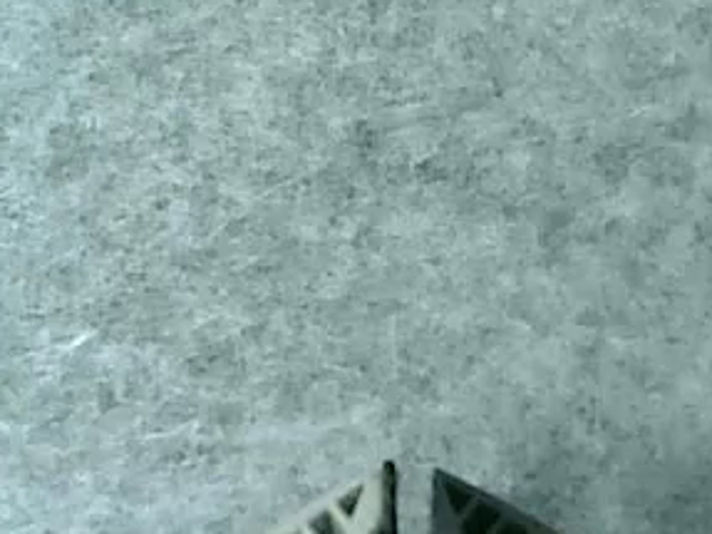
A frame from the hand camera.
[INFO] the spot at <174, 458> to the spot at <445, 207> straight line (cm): 4.8
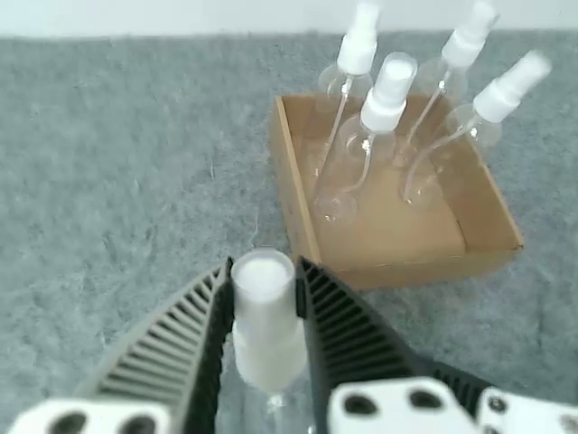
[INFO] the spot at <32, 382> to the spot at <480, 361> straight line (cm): 33.1
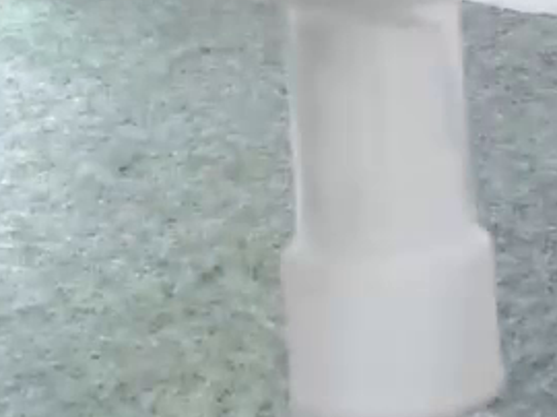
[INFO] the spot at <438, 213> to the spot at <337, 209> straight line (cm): 1.1
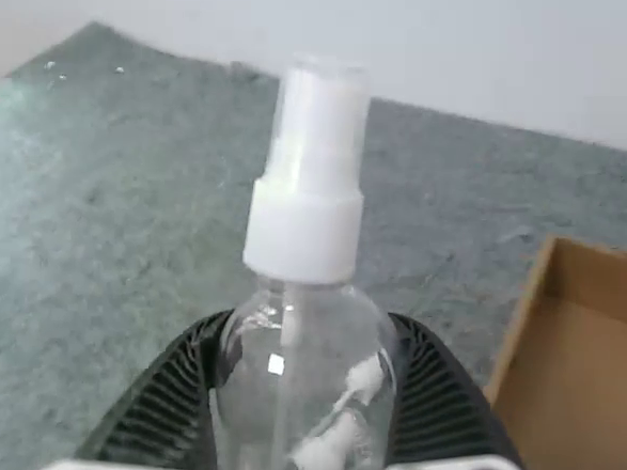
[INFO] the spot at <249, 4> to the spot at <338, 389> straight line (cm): 55.3
